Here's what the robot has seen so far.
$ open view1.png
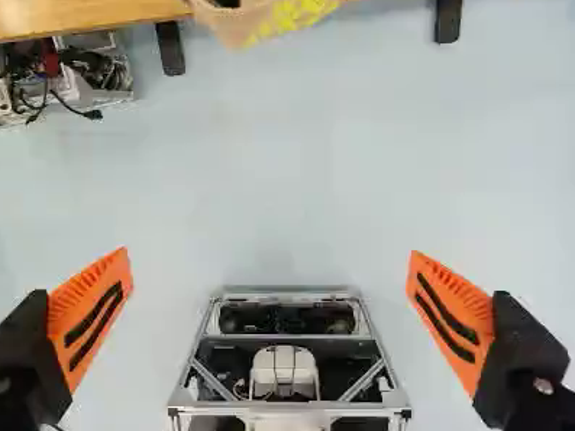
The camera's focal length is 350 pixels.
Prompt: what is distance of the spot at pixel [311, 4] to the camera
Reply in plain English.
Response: 37.6 cm from the camera.

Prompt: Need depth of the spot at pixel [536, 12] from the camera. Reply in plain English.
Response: 102.5 cm from the camera.

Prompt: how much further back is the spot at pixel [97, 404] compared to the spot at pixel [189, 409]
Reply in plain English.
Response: by 71.0 cm

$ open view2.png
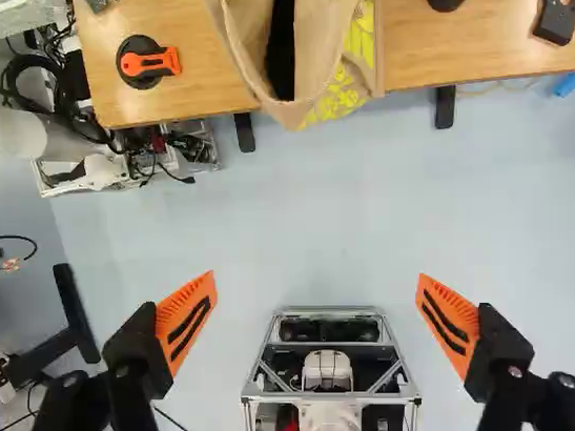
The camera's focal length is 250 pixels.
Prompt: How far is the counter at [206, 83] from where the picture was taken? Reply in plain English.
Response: Roughly 47.3 cm.

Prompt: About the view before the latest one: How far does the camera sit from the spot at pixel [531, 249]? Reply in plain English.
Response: It's about 127.1 cm away.

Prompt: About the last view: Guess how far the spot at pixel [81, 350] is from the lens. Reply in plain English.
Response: 143.5 cm.

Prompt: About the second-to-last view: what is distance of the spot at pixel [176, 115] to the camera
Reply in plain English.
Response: 111.1 cm or so.

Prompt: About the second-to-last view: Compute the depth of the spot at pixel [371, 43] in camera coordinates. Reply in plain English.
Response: I'd say 104.7 cm.

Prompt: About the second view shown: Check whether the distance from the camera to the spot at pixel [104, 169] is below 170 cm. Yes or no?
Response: yes

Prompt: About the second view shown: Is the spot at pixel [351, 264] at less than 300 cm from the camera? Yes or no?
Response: yes

